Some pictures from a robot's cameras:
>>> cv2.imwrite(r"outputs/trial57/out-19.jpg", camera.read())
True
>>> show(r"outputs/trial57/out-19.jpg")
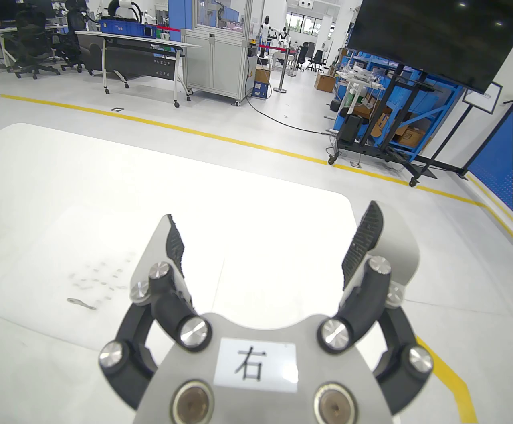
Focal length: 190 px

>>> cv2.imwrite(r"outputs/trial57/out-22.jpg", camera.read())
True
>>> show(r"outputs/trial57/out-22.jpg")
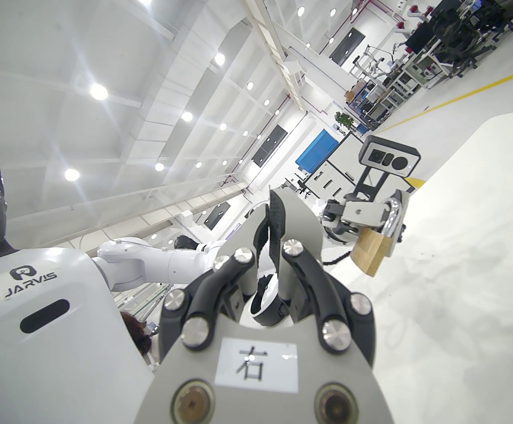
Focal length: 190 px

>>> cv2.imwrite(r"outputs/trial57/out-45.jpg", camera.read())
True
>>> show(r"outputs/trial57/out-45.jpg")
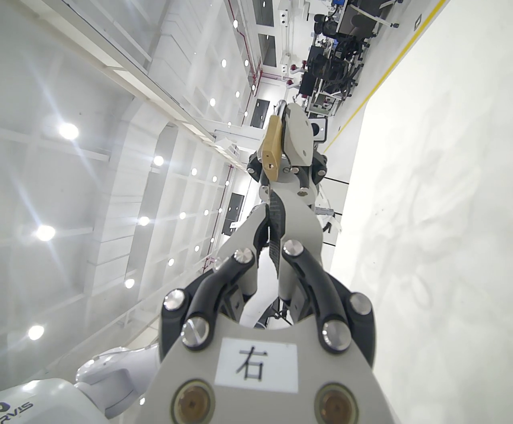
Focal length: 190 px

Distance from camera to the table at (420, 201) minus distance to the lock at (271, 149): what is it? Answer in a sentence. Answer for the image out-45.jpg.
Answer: The gap is 0.12 meters.
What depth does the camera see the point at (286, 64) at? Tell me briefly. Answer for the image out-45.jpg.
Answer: 5.59 meters, roughly.
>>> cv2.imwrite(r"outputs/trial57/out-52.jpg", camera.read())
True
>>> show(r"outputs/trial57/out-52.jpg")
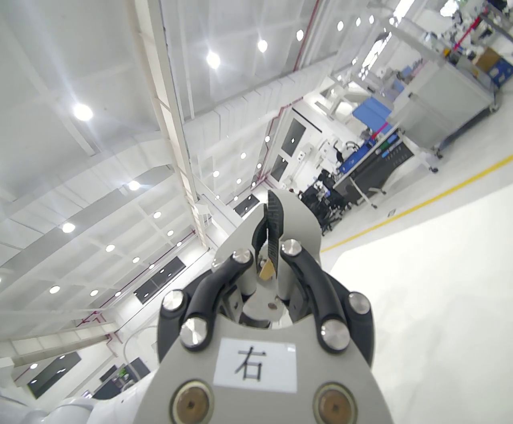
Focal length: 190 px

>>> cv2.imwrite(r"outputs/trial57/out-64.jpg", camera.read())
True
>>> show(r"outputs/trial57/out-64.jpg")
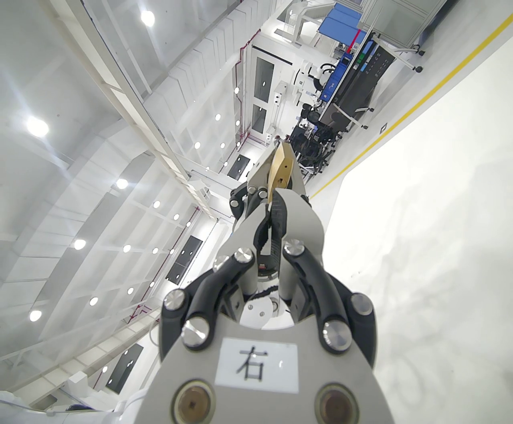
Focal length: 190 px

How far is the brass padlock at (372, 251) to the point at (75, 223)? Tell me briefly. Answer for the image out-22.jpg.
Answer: Roughly 4.98 meters.
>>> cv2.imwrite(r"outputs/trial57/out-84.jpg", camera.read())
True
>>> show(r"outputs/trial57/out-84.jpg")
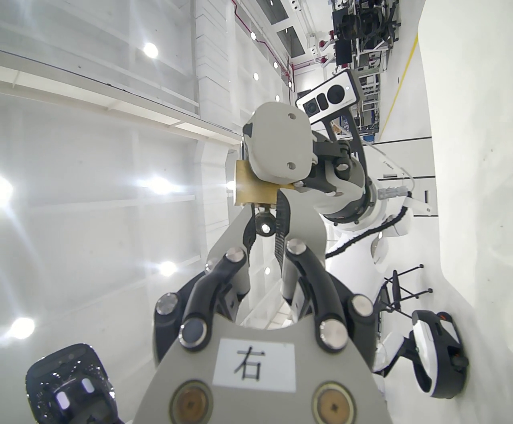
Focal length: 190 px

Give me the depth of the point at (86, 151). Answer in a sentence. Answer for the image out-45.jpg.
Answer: Its depth is about 2.70 meters.
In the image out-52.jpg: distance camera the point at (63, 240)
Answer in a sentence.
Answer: That's 3.31 meters.
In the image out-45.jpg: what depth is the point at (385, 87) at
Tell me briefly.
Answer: 0.46 meters.
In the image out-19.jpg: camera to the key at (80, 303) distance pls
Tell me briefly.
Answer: 0.23 meters from the camera.
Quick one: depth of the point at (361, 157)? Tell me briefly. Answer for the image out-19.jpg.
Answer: About 2.38 meters.
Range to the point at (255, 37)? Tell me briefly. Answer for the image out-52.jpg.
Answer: Roughly 3.65 meters from the viewpoint.
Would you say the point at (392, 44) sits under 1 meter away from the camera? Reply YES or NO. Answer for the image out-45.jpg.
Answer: NO
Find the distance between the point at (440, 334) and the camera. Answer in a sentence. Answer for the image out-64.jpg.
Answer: Its depth is about 0.18 meters.
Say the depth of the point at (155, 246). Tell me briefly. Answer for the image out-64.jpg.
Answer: About 5.54 meters.
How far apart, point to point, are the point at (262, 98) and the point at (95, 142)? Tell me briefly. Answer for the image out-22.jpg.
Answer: approx 4.31 meters
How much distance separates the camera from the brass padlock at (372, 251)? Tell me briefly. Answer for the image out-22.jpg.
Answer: 0.15 meters from the camera.
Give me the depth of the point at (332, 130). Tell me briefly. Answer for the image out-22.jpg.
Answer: Approximately 5.94 meters.
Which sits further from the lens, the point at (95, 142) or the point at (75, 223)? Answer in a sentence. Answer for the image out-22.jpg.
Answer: I'd go with the point at (75, 223).
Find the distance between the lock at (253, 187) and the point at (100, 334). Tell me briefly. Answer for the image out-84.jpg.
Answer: Roughly 4.13 meters in a straight line.
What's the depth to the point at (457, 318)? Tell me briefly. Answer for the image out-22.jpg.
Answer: Looks like 0.22 meters.
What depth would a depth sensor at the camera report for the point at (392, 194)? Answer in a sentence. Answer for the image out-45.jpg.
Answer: That's 0.34 meters.
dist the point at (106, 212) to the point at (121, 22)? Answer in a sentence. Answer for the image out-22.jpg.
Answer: My estimate is 3.38 meters.
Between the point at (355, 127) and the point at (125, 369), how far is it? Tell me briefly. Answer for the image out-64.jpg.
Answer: Close to 7.87 meters.
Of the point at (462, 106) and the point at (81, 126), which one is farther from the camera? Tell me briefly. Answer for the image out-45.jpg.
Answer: The point at (81, 126), I'd say.
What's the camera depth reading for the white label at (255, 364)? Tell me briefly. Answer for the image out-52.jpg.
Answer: Looks like 0.06 meters.
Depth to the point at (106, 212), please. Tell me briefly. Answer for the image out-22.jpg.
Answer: Maybe 3.92 meters.
